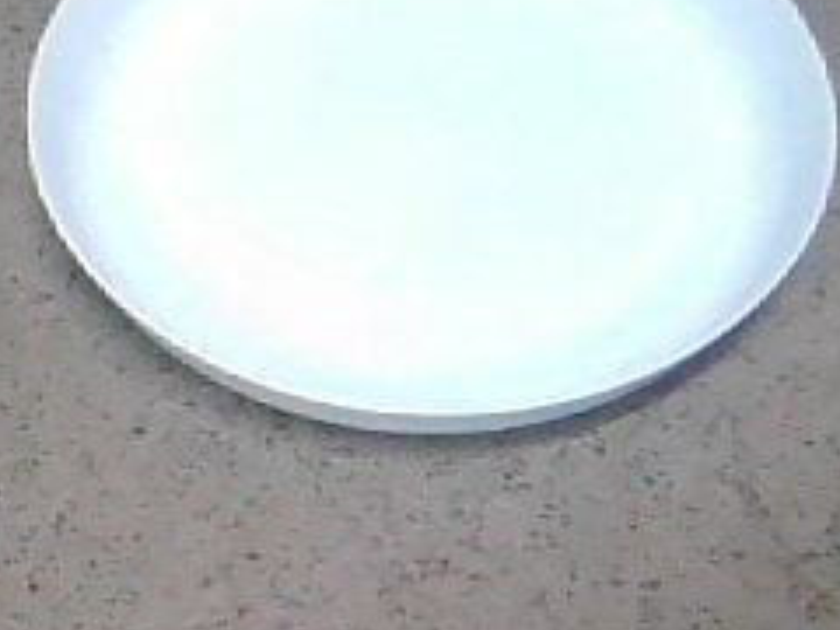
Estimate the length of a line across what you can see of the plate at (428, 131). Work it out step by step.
Actual size: about 18.0 cm
Edges: (29, 134), (834, 134)
Size in pixels = 834 - 29 = 805 px
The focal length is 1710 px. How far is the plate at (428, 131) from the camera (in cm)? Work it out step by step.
Distance from the camera = focal length * actual size / size in pixels = 1710 * 18.0 / 805 = 38.2 cm
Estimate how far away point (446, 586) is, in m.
0.341
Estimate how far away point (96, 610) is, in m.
0.342
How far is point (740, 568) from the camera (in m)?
0.340
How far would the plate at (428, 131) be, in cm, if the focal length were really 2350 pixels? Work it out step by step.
Distance from the camera = focal length * actual size / size in pixels = 2350 * 18.0 / 805 = 52.5 cm
